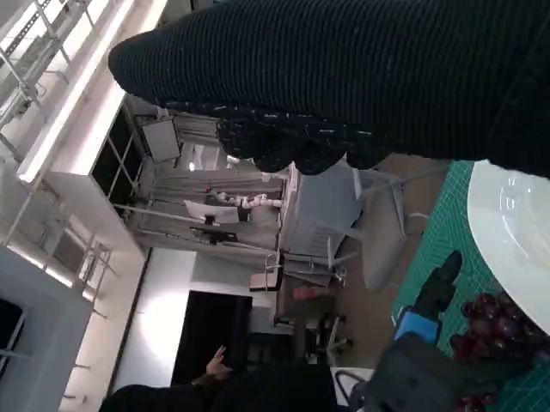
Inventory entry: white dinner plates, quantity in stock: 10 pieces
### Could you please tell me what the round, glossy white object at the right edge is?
A white plate

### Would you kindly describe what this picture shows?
A sideways view of an indoor room shows dark grapes and a white plate on a green surface, with a black ribbed object in front and chairs and desks in the background.

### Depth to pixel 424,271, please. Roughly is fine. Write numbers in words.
five hundred sixty-two millimetres

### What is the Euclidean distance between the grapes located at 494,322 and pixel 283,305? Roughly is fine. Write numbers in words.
three thousand one hundred nine millimetres

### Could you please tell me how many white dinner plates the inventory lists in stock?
The inventory lists 10 pieces in stock.

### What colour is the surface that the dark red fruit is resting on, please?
Green

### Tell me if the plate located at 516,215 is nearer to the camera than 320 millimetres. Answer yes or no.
yes

